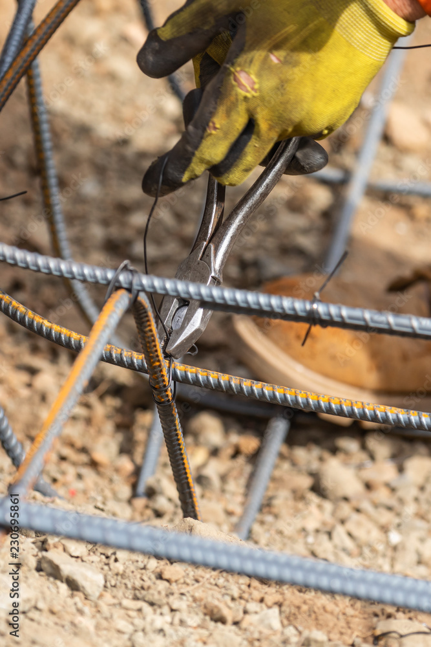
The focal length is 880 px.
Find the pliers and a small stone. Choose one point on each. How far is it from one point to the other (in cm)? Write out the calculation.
Pliers: at (214, 252), depth ≈ 49.9 cm
Small stone: at (203, 530), depth ≈ 49.0 cm
Gap across the image ≈ 15.6 cm
Depth gap = 49.9 − 49.0 = 0.9 cm
Distance = √(gap across the image² + depth gap²) = √(15.6² + 0.9²) = 15.6 cm
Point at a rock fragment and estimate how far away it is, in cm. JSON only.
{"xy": [73, 573], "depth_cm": 47.4}
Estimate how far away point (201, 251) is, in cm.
50.5
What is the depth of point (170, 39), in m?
0.488
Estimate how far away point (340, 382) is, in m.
0.725
